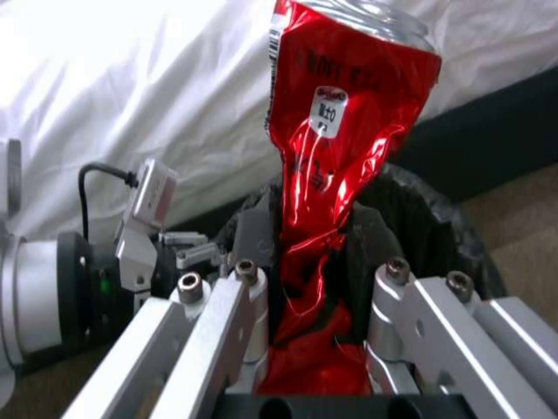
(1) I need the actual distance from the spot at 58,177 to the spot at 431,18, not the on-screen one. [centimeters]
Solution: 42.4 centimeters
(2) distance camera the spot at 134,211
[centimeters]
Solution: 22.5 centimeters
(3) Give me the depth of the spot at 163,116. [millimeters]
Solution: 298 millimeters
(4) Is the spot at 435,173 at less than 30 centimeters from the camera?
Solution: nope
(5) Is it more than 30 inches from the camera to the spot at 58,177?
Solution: nope
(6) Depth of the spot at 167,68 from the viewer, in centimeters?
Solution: 28.4 centimeters
